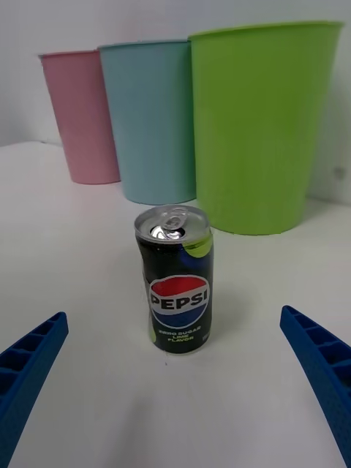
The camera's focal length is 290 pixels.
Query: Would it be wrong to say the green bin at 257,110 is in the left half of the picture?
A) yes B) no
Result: A) yes
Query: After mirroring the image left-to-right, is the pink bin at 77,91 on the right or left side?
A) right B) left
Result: A) right
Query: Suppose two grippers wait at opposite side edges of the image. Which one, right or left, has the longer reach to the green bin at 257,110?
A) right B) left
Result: B) left
